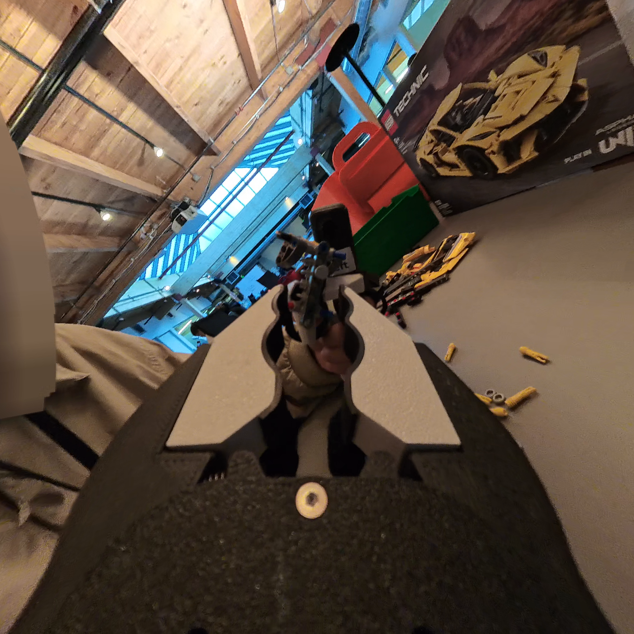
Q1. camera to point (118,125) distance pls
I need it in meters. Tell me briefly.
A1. I'd estimate 3.17 m.

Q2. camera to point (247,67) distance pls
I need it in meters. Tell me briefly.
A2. I'd estimate 4.00 m.

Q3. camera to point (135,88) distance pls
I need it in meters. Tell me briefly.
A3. I'd estimate 2.98 m.

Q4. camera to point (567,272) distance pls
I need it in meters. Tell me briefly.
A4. I'd estimate 0.24 m.

